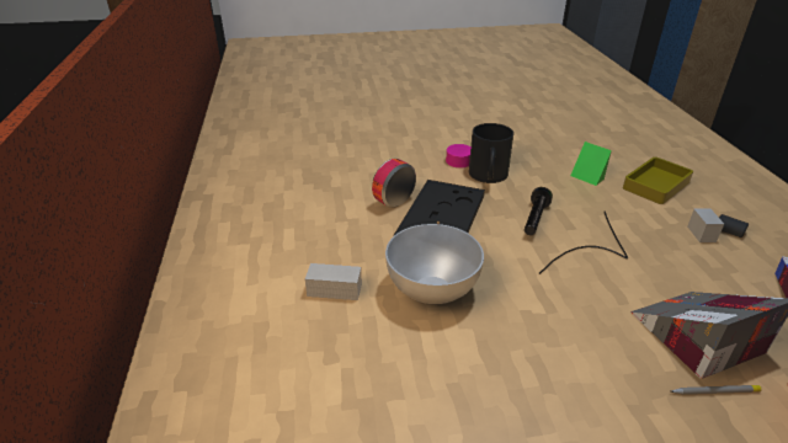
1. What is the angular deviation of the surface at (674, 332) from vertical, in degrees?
0
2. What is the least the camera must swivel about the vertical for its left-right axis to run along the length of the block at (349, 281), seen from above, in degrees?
7
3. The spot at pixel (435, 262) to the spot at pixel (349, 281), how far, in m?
0.144
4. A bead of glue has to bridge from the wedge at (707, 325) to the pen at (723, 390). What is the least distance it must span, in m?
0.015
